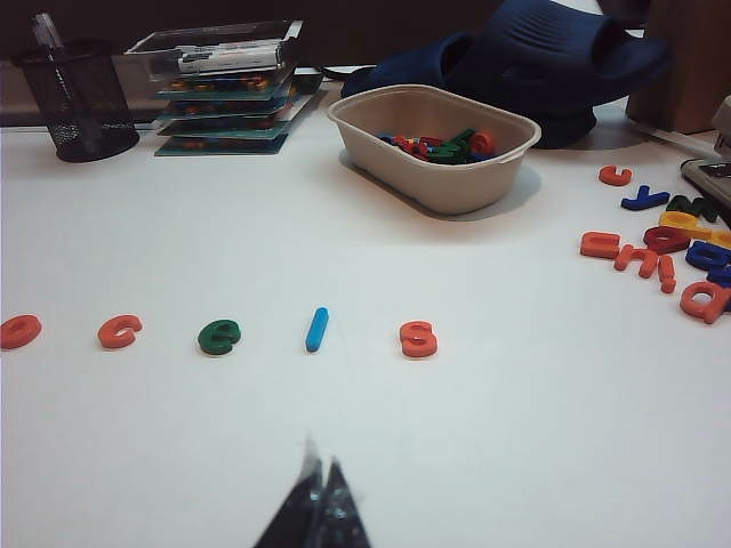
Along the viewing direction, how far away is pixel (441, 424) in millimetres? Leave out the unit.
246

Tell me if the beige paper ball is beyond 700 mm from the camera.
No beige paper ball visible.

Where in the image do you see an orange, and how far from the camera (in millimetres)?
Orange not found.

